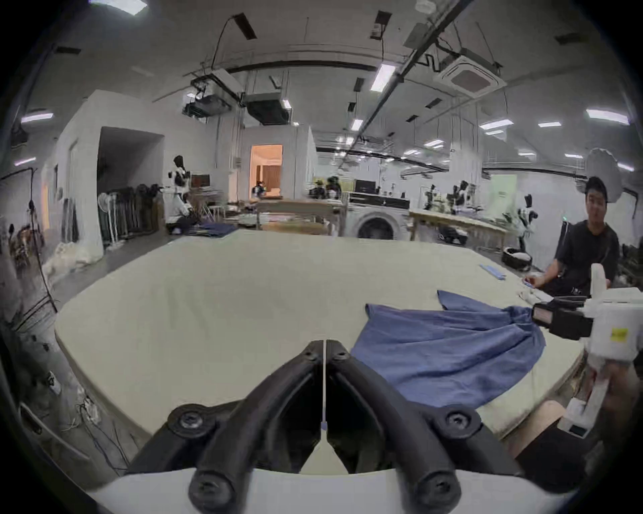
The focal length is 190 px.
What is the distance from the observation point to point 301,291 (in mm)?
514

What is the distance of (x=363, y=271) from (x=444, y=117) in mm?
8098

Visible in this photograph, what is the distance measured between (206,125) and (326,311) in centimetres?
684.2

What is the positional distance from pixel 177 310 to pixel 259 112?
235.48 inches

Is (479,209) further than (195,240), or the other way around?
(479,209)

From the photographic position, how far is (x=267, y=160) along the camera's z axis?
5.933 m

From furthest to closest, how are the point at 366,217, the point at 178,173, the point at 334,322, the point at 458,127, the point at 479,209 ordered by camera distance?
1. the point at 458,127
2. the point at 479,209
3. the point at 178,173
4. the point at 366,217
5. the point at 334,322

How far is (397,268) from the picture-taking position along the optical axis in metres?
0.735

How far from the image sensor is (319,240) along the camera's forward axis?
3.495 feet

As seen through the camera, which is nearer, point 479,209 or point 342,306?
point 342,306

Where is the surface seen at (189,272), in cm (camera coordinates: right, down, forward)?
(-43.8, 5.1, 53.5)

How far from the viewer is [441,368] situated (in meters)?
0.260

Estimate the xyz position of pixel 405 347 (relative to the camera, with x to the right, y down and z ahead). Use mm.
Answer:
(160, 172, 317)

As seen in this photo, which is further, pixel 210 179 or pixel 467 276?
pixel 210 179

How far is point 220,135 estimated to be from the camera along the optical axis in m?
4.710

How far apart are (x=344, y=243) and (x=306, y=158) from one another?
5.810 meters

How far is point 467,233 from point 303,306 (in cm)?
495.4

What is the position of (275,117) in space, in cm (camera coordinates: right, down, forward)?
(-140.6, -429.3, 470.6)

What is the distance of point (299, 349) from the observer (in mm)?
318

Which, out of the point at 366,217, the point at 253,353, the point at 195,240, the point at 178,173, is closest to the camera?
the point at 253,353

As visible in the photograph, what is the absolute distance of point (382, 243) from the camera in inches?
43.88

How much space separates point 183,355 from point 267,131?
22.948ft

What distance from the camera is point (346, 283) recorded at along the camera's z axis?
585 mm
